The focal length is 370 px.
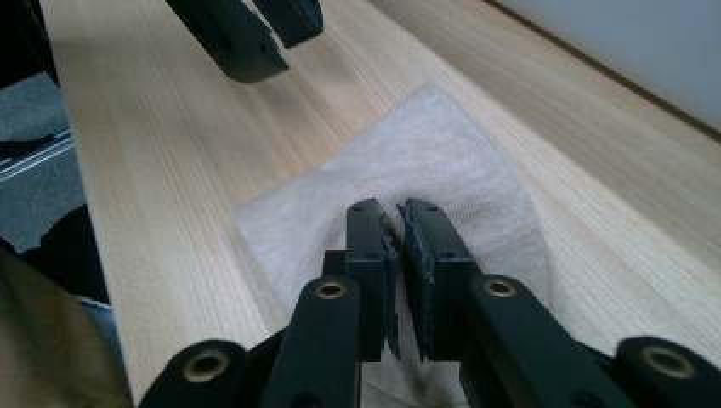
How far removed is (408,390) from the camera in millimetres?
90

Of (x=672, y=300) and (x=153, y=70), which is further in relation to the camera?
(x=153, y=70)

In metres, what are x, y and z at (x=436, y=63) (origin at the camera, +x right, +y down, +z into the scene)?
(0.037, -0.068, 0.178)

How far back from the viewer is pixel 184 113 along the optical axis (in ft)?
0.61

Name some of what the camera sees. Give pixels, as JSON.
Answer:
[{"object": "beige cloth", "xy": [425, 160]}]

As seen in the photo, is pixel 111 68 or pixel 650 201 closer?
pixel 650 201

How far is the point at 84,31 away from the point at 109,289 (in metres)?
0.20

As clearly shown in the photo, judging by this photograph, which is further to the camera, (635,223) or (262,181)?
(262,181)

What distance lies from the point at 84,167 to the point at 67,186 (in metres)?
1.11

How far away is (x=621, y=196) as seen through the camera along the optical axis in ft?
0.43

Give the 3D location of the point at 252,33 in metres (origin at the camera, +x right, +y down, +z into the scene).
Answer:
(-0.036, -0.057, 0.123)

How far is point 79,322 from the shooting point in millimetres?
192

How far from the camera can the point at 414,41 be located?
188mm

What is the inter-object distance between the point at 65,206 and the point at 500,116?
47.83 inches

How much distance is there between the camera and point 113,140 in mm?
184

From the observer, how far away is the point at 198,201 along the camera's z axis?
15.7 centimetres

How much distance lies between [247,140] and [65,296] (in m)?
0.14

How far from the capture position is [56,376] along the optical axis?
6.37 inches
